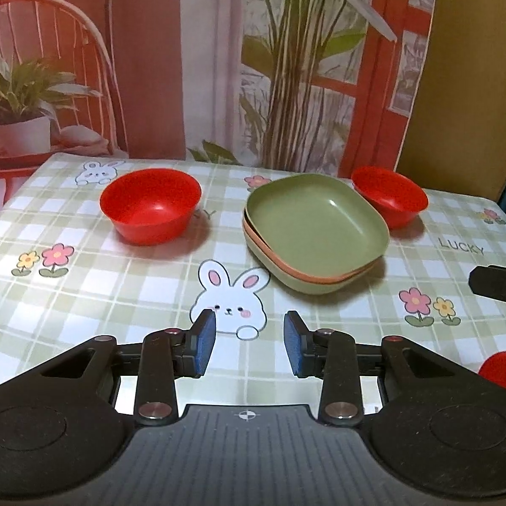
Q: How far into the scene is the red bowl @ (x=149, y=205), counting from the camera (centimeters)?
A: about 37.3 centimeters
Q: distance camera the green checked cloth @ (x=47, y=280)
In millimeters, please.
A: about 273 millimeters
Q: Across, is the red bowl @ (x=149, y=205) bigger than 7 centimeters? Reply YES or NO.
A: YES
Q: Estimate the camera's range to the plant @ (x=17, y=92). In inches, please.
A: about 15.7 inches
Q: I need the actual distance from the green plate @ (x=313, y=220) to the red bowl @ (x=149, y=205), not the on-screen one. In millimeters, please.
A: about 195 millimeters
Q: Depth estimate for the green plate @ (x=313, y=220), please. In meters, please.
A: about 0.347 meters
